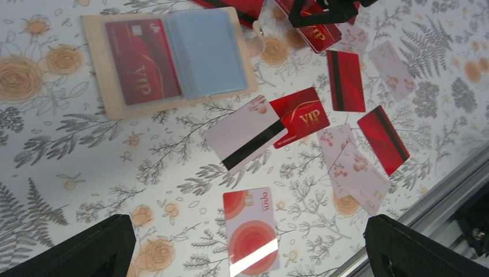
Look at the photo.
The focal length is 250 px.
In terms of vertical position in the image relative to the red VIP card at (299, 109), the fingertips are further down.
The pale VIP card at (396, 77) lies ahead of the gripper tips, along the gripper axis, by 12.0 in.
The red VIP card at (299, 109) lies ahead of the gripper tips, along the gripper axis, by 8.7 in.
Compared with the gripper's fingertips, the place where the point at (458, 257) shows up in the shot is lower.
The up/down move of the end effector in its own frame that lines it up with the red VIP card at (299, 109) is 1.0 in down.
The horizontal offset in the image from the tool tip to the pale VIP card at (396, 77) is 8.6 in to the right.
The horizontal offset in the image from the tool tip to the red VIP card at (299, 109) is 2.4 in to the right.
